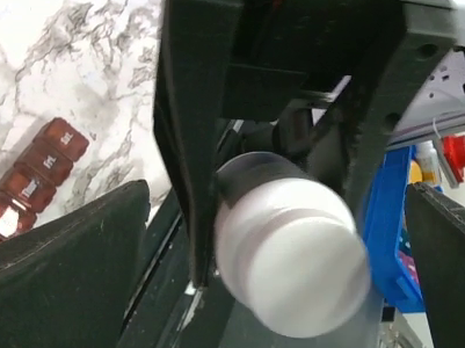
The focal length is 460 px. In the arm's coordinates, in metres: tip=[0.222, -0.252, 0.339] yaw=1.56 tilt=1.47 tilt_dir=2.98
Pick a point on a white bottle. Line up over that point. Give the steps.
White bottle: at (292, 259)
Where the gripper would land: (256, 194)
Error right in the picture: about 0.000 m
Error up in the picture: about -0.024 m
Picture right, in the arm's axes = (cos(yaw), sin(yaw)) = (cos(1.56), sin(1.56)) = (0.011, 1.000)
Picture up, in the arm's axes = (-sin(yaw), cos(yaw)) = (-1.000, 0.011)
Move = error right * picture right + error up * picture up = 0.000 * (0.011, 1.000) + (-0.024) * (-1.000, 0.011) = (0.024, 0.000) m
New position = tip + move = (0.222, -0.252) + (0.024, 0.000) = (0.246, -0.252) m
Length of the move = sqrt(0.024^2 + 0.000^2) = 0.024 m
Lined up before the move (within 0.02 m)? 0.024 >= 0.02, so no
